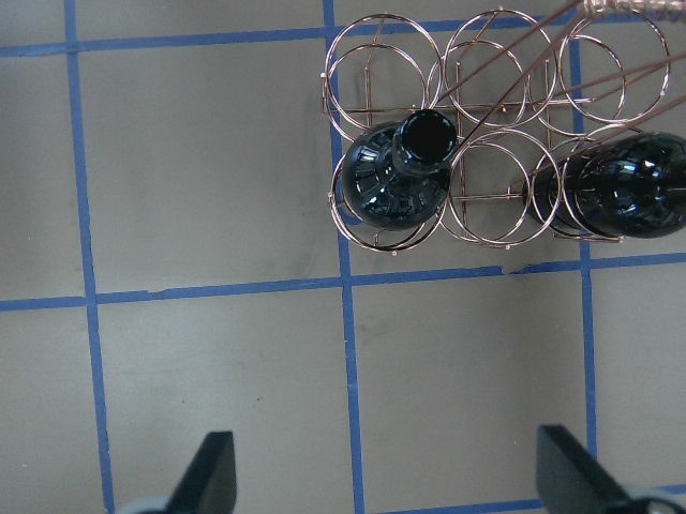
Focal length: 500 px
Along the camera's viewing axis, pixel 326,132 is 473 mm out.
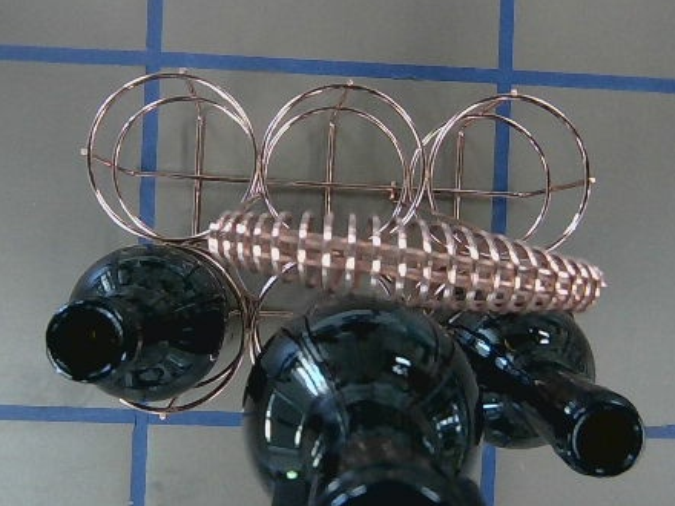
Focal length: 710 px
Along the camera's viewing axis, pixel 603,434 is 230 mm out.
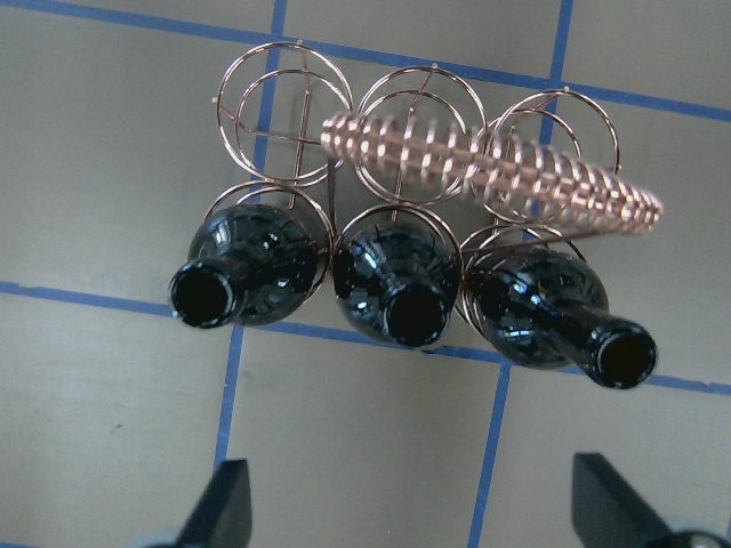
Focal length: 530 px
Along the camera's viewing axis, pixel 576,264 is 291 mm out.
